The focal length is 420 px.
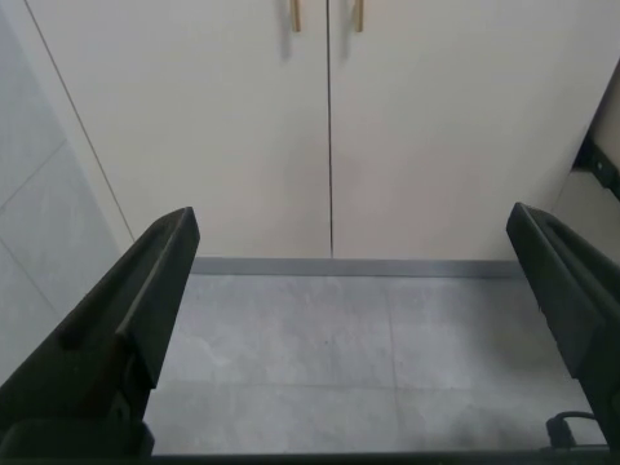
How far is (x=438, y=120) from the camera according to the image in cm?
67.2

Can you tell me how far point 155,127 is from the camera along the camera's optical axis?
70.8 centimetres

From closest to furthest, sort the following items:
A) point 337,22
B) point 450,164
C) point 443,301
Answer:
point 337,22 < point 450,164 < point 443,301

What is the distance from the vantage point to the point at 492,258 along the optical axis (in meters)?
0.894

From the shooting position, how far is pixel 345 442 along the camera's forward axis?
0.739 meters

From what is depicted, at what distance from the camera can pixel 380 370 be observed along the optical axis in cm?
83.8

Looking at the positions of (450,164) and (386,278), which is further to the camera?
(386,278)

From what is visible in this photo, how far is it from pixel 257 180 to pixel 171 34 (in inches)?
10.77

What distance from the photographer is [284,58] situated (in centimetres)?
61.8

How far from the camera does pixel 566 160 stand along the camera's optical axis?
709 mm

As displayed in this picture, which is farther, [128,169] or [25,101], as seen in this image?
[128,169]

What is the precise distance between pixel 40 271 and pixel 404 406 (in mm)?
667

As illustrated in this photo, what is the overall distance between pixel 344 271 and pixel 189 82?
1.825 ft

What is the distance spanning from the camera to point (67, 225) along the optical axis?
0.732m

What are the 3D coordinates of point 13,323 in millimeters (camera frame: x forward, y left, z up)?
(603, 420, -129)

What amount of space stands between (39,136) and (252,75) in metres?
0.345

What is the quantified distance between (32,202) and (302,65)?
18.02 inches

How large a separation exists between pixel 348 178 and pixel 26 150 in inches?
20.07

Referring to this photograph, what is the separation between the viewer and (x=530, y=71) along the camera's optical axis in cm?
60.8

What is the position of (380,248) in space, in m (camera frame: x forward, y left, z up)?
(0.886, -0.152, -0.033)

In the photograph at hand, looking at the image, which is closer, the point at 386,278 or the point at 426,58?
the point at 426,58

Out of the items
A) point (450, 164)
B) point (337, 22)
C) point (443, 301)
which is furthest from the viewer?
point (443, 301)

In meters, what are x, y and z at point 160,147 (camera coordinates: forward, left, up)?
(0.736, 0.256, 0.147)
